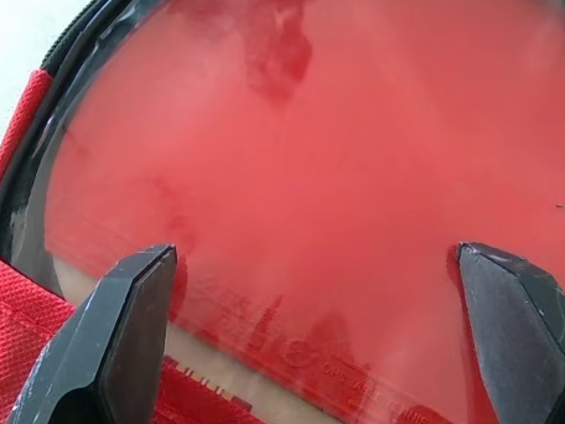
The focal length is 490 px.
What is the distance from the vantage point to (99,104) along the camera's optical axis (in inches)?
5.74

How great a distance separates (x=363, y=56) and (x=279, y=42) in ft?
0.084

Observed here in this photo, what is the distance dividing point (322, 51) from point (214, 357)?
0.307 ft

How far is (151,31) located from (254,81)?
0.124ft

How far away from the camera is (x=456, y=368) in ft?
0.391

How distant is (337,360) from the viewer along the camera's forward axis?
120 millimetres

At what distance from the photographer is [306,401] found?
119 millimetres

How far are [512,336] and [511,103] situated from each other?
76mm

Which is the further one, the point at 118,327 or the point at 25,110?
the point at 25,110

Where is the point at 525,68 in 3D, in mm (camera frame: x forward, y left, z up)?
(145, -71, 42)

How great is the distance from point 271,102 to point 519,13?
81mm

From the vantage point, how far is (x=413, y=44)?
0.484ft

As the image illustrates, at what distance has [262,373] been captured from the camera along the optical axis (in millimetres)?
121

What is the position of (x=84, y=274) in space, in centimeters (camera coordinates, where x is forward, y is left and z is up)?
(13.0, 5.4, -1.7)

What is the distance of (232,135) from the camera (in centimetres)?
14.0

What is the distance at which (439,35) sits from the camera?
5.84 inches

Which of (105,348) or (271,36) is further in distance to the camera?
(271,36)

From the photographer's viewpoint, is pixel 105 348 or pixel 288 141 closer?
pixel 105 348

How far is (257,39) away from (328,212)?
5.9 cm

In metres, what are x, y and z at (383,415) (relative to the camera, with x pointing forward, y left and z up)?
(0.116, -0.025, -0.050)

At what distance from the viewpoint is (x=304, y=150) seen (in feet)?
0.453
